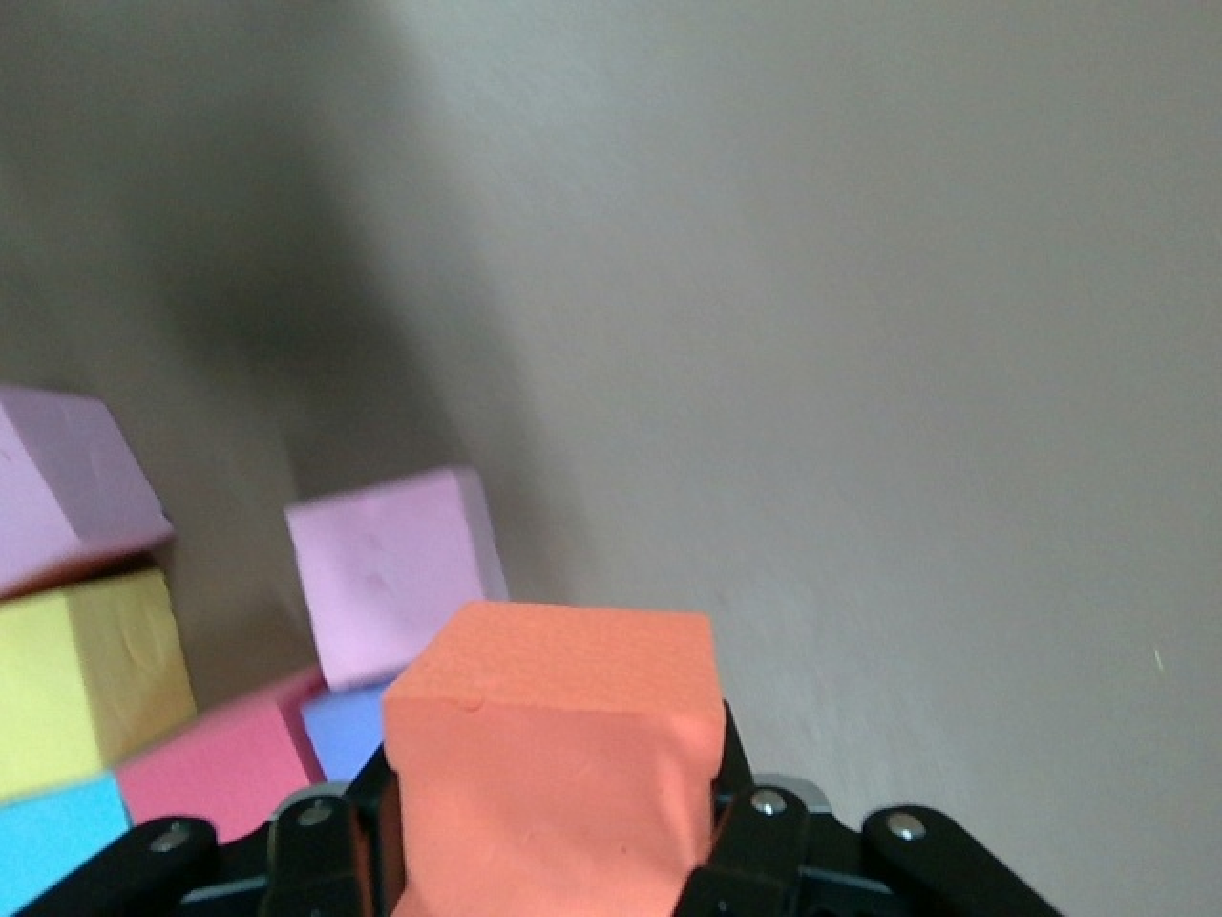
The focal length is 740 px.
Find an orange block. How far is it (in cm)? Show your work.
Pixel: (554, 734)
Edges: (390, 759), (718, 759)
Span in the image = 718 − 390 = 328 px
Actual span ≈ 5.7 cm
Depth = focal length × actual span / span in the image = 740 × 5.7 / 328 = 12.9 cm
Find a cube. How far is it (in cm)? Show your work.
Pixel: (96, 686)
Edges: (61, 590), (101, 771)
Span in the image = √((101 − 61)² + (771 − 590)²) = 185 px
Actual span ≈ 6.3 cm
Depth = focal length × actual span / span in the image = 740 × 6.3 / 185 = 25.2 cm
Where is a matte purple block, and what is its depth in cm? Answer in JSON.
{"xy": [79, 501], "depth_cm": 26.3}
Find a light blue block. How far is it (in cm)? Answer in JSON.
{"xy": [52, 831], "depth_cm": 25.0}
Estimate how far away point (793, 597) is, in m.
0.32
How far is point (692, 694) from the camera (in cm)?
13.2
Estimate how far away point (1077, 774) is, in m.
0.32
